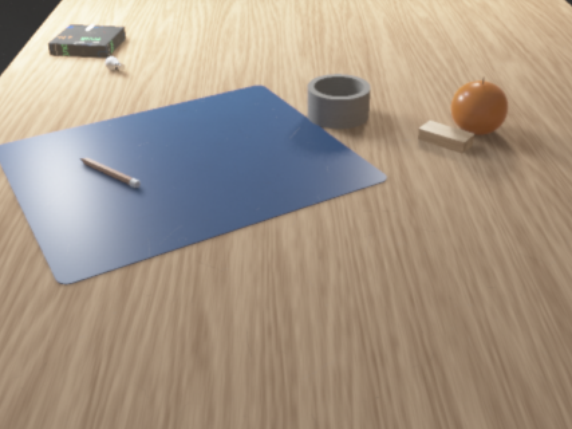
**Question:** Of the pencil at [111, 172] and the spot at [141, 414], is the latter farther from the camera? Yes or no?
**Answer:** no

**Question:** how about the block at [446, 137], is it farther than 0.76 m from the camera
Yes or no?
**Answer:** yes

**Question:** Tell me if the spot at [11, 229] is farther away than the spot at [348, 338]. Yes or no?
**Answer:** yes

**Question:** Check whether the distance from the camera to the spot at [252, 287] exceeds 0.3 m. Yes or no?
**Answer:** yes

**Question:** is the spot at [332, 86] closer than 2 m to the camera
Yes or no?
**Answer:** yes

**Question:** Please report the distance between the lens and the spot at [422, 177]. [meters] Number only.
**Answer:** 0.949

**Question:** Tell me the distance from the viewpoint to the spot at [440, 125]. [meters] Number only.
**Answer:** 1.036

